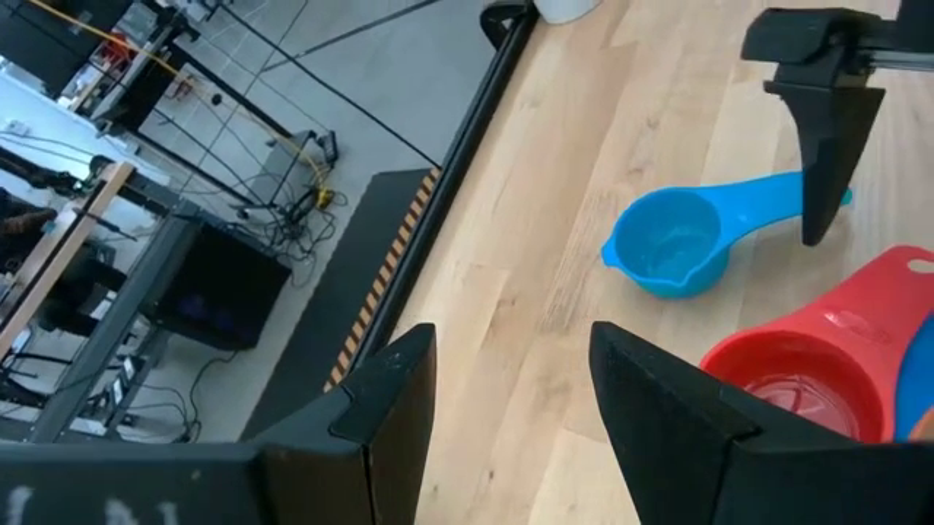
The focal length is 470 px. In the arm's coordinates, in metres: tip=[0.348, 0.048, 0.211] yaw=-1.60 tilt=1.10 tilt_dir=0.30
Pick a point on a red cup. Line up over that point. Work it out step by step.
Red cup: at (815, 362)
Spot straight below the gripper: (708, 507)
Gap right in the image ~ 0.073 m
Gap up in the image ~ 0.048 m
Image right, in the arm's axes = (cos(yaw), sin(yaw)) = (cos(-1.60), sin(-1.60)) = (-0.029, -1.000)
Image up, in the arm's axes = (-sin(yaw), cos(yaw)) = (1.000, -0.029)
Move = gap right * image right + gap up * image up = 0.073 * (-0.029, -1.000) + 0.048 * (1.000, -0.029) = (0.046, -0.074) m
New position = tip + move = (0.348, 0.048) + (0.046, -0.074) = (0.394, -0.026) m
Length of the move = sqrt(0.046**2 + (-0.074)**2) = 0.087 m
Lined up to begin with (within 0.02 m)? 0.087 >= 0.02, so no
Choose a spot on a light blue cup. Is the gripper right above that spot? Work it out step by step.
Light blue cup: at (679, 228)
Spot straight below the gripper: (708, 507)
Gap right in the image ~ 0.035 m (measured parallel to the ground, though from here the point appears left of the landing spot)
Gap up in the image ~ 0.173 m
Image right, in the arm's axes = (cos(yaw), sin(yaw)) = (cos(-1.60), sin(-1.60)) = (-0.029, -1.000)
Image up, in the arm's axes = (-sin(yaw), cos(yaw)) = (1.000, -0.029)
Move = gap right * image right + gap up * image up = 0.035 * (-0.029, -1.000) + 0.173 * (1.000, -0.029) = (0.172, -0.040) m
New position = tip + move = (0.348, 0.048) + (0.172, -0.040) = (0.520, 0.008) m
Length of the move = sqrt(0.172**2 + (-0.040)**2) = 0.177 m
Lined up (within 0.02 m)? 0.177 >= 0.02, so no
